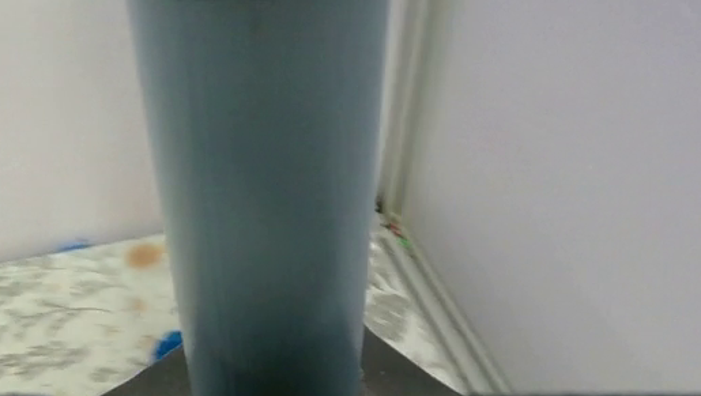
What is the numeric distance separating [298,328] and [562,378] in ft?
1.607

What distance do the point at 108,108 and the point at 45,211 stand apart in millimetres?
139

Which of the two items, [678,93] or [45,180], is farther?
[45,180]

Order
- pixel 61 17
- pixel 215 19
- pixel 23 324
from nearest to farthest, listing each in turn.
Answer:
1. pixel 215 19
2. pixel 61 17
3. pixel 23 324

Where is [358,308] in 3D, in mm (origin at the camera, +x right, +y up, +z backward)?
(1, -14, -73)

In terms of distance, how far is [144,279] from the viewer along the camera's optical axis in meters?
0.591

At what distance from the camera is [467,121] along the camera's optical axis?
0.576m

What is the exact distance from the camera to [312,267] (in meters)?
0.063

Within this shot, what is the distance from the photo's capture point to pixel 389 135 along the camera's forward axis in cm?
68.1

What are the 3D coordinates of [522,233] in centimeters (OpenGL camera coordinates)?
(14.6, -3.1, -52.5)

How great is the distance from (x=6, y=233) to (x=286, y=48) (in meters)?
0.636

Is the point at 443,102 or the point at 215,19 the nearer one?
the point at 215,19

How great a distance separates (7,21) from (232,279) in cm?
49.4

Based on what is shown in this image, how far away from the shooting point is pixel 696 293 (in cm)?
37.3

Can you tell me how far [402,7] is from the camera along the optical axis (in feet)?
1.935

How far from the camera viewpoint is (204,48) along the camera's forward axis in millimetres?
50

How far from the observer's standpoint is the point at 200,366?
0.072 metres

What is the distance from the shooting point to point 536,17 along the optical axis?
0.462 meters

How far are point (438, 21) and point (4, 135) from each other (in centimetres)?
42.1

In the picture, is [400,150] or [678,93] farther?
[400,150]

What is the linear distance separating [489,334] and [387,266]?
125 mm

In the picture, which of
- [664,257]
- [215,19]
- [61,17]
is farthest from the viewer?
[61,17]

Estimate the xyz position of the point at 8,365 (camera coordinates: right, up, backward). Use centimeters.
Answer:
(-31.2, -15.3, -49.9)
